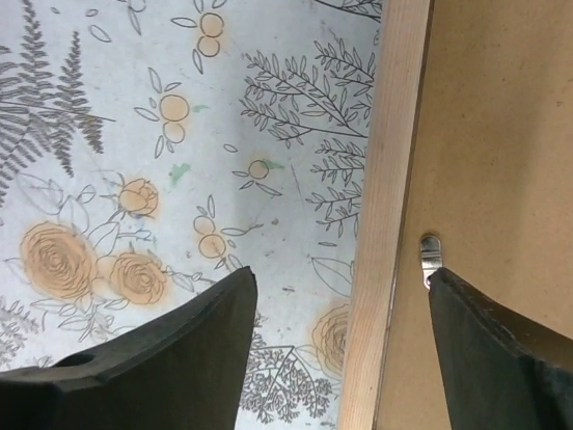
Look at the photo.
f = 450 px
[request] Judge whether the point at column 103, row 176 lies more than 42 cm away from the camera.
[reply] No
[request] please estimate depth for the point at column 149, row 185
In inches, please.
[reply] Maybe 8.1 in.
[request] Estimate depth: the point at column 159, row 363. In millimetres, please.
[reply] Around 79 mm.
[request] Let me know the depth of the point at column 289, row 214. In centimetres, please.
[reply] It's roughly 19.3 cm from the lens.
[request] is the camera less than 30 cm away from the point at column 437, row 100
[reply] Yes
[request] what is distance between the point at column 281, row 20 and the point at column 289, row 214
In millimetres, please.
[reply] 76 mm or so.
